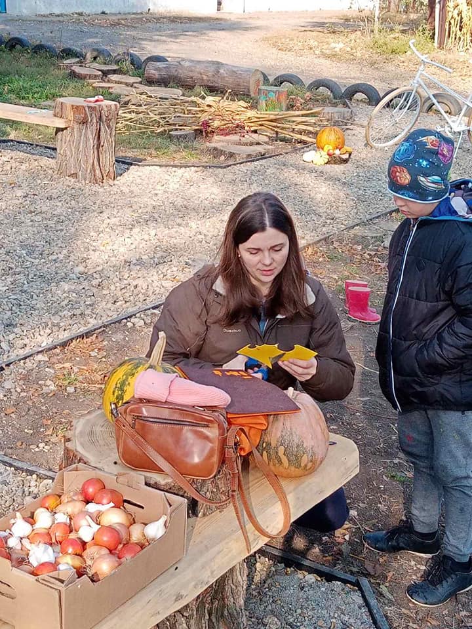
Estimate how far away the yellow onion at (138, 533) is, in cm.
209.4
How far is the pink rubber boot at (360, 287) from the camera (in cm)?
600.0
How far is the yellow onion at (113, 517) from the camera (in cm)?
213.7
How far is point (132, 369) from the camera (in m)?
2.617
